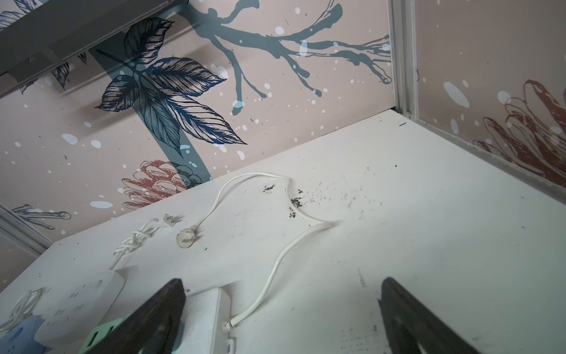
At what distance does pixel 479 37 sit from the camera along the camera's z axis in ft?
0.945

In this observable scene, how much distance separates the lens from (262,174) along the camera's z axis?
1.556 feet

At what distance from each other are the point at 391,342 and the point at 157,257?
17.02 inches

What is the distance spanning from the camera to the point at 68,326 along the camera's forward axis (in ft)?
0.957

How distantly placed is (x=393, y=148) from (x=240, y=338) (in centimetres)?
36.9

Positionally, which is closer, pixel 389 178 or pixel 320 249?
pixel 320 249

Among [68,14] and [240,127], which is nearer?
[68,14]

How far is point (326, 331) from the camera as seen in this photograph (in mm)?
197

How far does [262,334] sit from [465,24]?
48.9 centimetres

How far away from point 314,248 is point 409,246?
0.113 metres

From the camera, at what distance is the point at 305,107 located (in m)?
0.530

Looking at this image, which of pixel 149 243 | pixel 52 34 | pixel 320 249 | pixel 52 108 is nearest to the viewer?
pixel 320 249

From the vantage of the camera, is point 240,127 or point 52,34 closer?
point 52,34

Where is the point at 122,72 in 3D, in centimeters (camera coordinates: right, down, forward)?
(-37.9, -22.5, 47.0)

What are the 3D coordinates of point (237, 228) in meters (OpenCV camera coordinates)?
(-0.082, 0.094, 0.367)

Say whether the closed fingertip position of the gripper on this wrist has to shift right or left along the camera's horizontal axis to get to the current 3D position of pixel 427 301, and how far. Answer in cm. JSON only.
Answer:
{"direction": "right", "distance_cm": 13.8}

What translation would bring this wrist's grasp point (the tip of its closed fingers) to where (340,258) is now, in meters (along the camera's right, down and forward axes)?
(0.074, 0.049, 0.155)

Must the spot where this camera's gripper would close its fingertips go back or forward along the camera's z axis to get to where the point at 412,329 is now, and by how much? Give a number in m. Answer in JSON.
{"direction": "back", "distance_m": 0.023}

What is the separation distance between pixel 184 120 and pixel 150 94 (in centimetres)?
9.4

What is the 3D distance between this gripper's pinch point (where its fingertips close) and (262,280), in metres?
0.193

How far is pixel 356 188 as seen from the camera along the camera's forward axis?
1.091 feet

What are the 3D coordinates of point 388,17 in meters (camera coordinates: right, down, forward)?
(0.234, -0.322, 0.437)

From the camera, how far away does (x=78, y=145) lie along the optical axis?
542mm

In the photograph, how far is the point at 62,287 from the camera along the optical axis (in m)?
0.432

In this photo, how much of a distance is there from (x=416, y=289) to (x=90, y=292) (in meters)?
0.479

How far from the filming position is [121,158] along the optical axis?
0.568 m

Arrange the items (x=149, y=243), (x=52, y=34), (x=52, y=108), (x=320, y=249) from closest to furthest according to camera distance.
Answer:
(x=320, y=249), (x=52, y=34), (x=149, y=243), (x=52, y=108)
